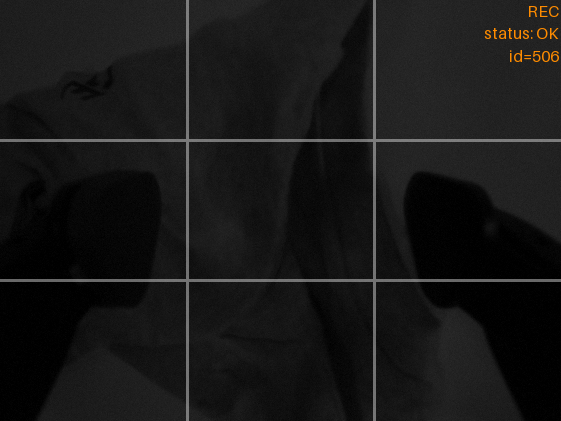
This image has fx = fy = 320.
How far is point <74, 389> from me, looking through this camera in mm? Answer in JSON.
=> {"result_mm": 301}
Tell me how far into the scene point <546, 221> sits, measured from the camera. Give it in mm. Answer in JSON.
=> {"result_mm": 95}
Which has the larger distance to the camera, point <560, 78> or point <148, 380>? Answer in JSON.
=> {"result": "point <148, 380>"}
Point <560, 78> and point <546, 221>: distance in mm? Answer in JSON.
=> {"result_mm": 42}
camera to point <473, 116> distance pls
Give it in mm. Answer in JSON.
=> {"result_mm": 105}
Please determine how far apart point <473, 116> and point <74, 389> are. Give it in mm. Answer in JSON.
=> {"result_mm": 382}
